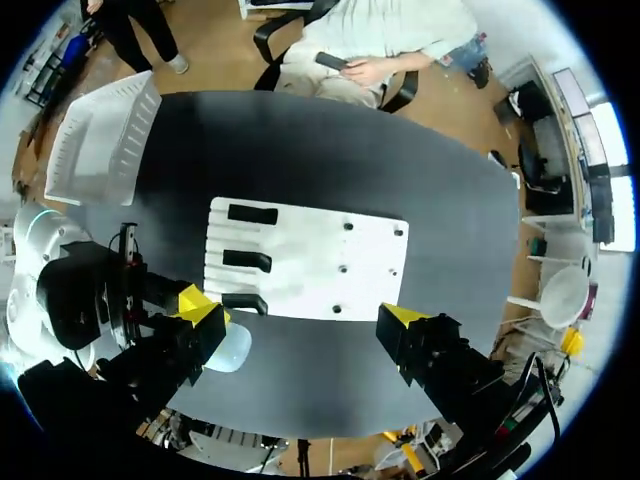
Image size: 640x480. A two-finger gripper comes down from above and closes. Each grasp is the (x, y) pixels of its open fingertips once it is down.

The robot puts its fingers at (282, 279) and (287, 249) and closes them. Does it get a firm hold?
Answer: No

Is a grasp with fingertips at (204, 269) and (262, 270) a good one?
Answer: No

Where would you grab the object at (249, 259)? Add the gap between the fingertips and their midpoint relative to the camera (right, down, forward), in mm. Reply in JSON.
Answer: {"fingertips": [[247, 273], [251, 243]], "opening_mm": 42, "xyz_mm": [-81, 35, 282]}

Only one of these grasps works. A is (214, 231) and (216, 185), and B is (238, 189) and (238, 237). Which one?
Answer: B

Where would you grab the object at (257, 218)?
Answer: [[252, 230], [257, 200]]

